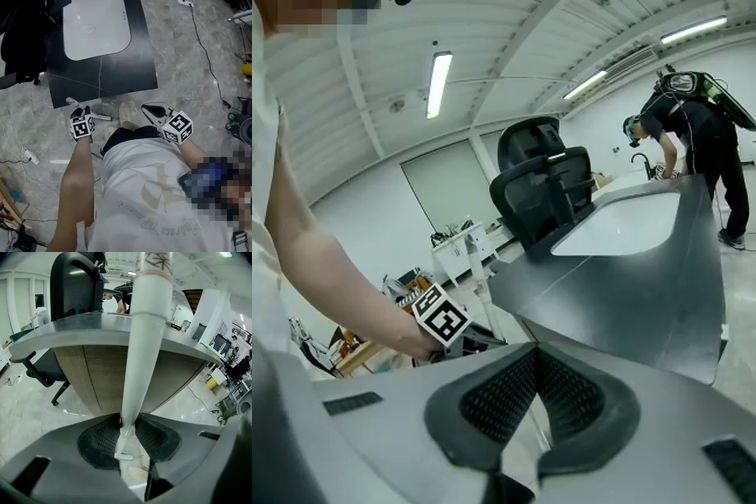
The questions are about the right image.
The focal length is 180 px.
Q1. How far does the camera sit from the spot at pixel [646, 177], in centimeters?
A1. ~144.5 cm.

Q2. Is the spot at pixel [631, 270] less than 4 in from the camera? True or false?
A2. False.

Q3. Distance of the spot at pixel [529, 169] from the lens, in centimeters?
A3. ~56.8 cm.

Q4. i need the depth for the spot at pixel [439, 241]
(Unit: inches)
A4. ~122.7 in.

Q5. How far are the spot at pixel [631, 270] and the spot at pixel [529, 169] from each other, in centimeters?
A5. ~48.0 cm.

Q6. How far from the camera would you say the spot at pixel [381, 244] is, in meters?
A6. ~2.982 m.

